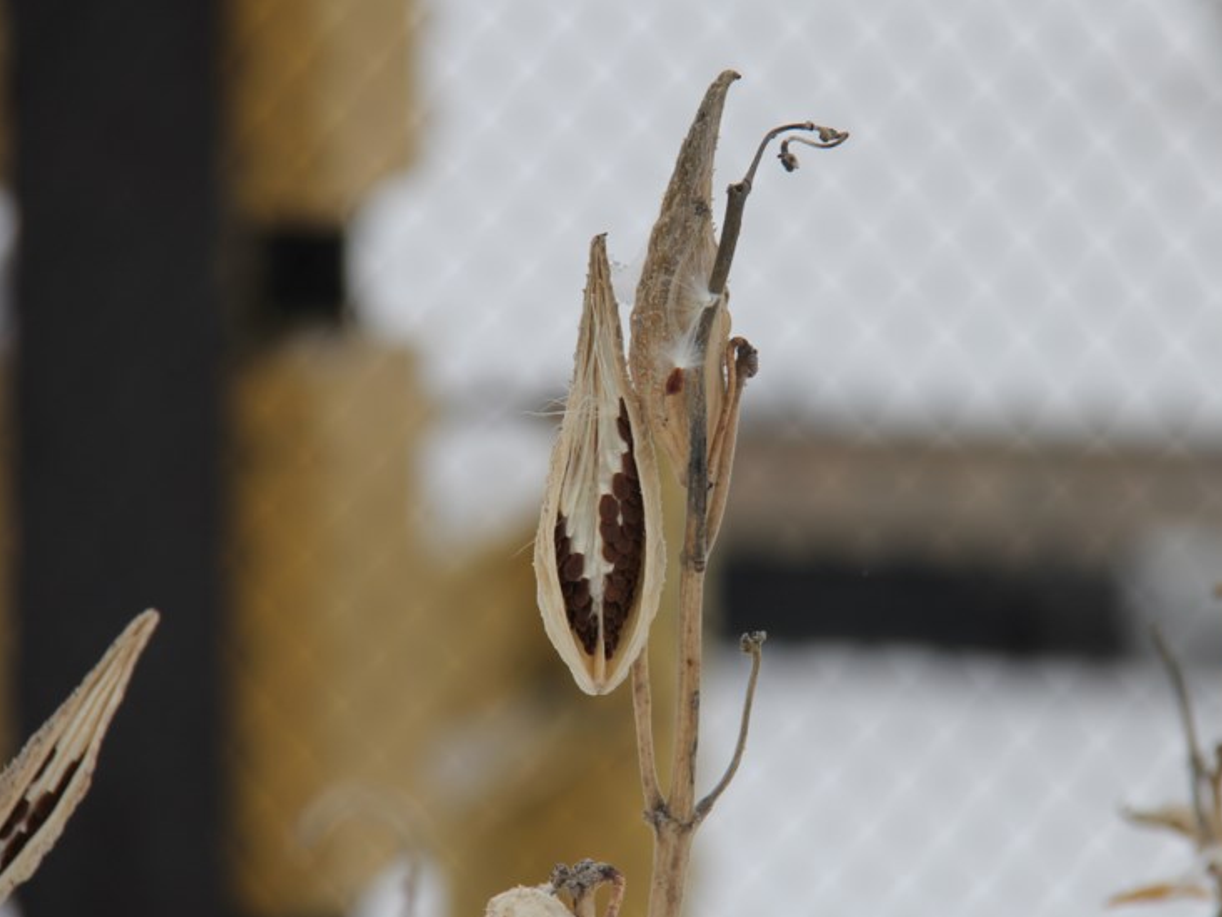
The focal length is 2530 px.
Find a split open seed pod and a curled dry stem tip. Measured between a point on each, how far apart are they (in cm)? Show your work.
Split open seed pod: at (600, 508), depth ≈ 48.7 cm
Curled dry stem tip: at (747, 719), depth ≈ 47.7 cm
Offset in the image plane ≈ 4.9 cm
Depth offset = 48.7 - 47.7 = 1.0 cm
Distance = sqrt(offset in the image plane^2 + depth offset^2) = sqrt(4.9^2 + 1.0^2) = 5.0 cm
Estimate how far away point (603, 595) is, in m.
0.49
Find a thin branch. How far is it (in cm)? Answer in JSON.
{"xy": [1192, 742], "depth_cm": 56.9}
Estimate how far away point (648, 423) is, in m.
0.48
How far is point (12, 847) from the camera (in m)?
0.52
